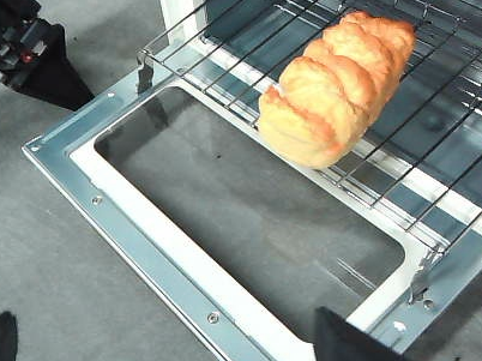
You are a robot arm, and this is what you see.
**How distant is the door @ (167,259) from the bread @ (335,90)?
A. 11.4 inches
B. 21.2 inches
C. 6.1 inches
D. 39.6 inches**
C

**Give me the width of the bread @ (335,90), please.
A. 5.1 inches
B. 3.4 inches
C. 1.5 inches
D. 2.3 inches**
D

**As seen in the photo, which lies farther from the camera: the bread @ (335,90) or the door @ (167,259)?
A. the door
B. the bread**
A

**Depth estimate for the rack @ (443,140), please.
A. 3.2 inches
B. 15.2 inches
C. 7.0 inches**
B

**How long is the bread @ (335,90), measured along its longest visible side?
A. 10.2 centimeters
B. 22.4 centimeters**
A

